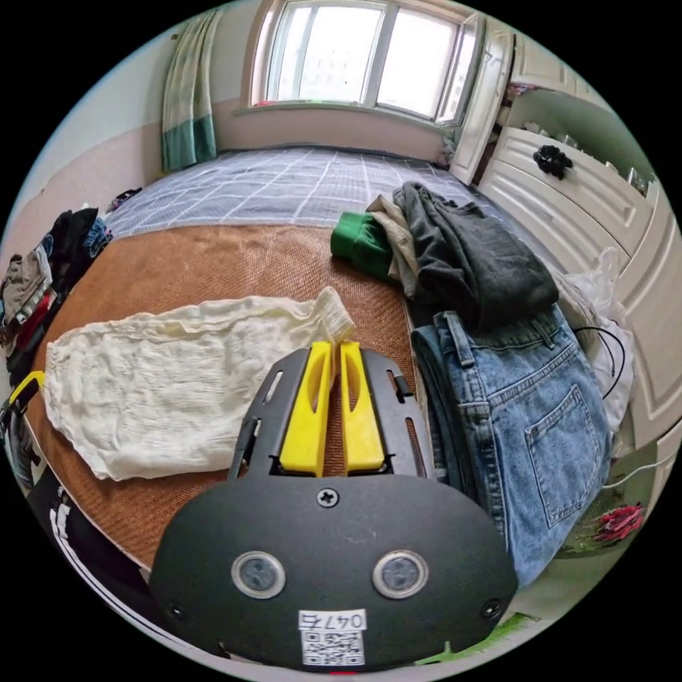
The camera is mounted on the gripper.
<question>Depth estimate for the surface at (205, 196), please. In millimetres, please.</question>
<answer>About 541 mm from the camera.</answer>
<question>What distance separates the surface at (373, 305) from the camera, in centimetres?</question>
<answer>Approximately 33.0 cm.</answer>
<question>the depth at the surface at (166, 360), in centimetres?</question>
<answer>The depth is 23.2 cm.</answer>
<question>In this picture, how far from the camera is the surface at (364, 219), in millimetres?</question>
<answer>Approximately 385 mm.</answer>
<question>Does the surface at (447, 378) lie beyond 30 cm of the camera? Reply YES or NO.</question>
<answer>NO</answer>
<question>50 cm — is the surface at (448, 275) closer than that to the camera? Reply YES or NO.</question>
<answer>YES</answer>
